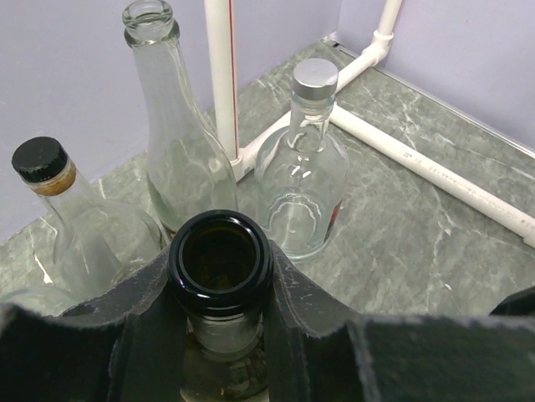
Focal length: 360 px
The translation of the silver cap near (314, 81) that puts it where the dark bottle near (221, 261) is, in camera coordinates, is 5.8 centimetres left, 10.7 centimetres down and 12.1 centimetres back.
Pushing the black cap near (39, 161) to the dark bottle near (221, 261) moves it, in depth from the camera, closer
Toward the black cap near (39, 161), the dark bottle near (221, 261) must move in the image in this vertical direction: up.
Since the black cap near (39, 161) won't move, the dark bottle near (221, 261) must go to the left in the image to meet it.
